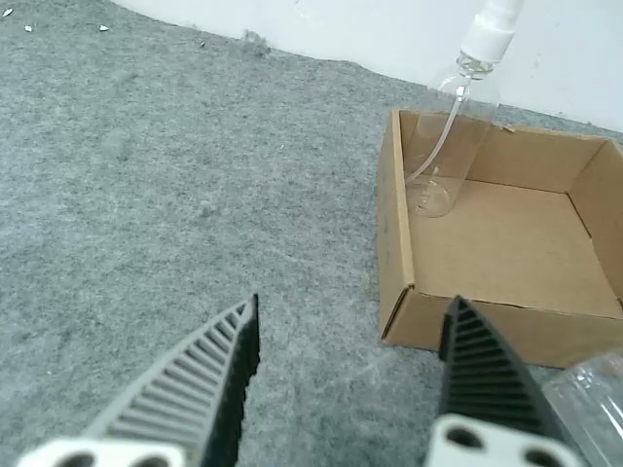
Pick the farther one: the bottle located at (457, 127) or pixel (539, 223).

pixel (539, 223)

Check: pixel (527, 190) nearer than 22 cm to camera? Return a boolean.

False

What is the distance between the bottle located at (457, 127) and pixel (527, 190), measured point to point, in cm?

10.7

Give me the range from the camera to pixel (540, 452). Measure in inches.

2.9

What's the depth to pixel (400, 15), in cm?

41.1

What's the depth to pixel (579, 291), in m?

0.271

